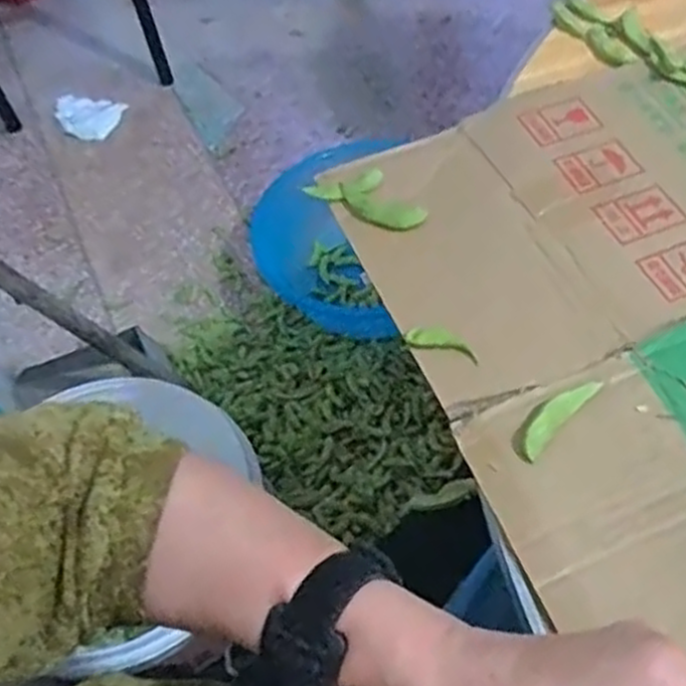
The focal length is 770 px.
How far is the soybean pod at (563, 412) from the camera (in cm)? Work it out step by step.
Edge pixels: (597, 381), (525, 459)
Physical span ≈ 5.8 cm
Span in pixels = sqrt((597 - 525)^2 + (459 - 381)^2) = 106 px
Distance from the camera = focal length * physical span / span in pixels = 770 * 5.8 / 106 = 42.1 cm
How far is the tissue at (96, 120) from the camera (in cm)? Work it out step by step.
Edge pixels: (54, 113), (119, 122)
Physical span ≈ 14.8 cm
Span in pixels = sqrt((119 - 54)^2 + (122 - 113)^2) = 66 px
Distance from the camera = focal length * physical span / span in pixels = 770 * 14.8 / 66 = 172.7 cm
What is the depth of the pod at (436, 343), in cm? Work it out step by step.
Edge pixels: (403, 336), (474, 354)
Physical span ≈ 4.3 cm
Span in pixels = sqrt((474 - 403)^2 + (354 - 336)^2) = 73 px
Distance from the camera = focal length * physical span / span in pixels = 770 * 4.3 / 73 = 45.4 cm
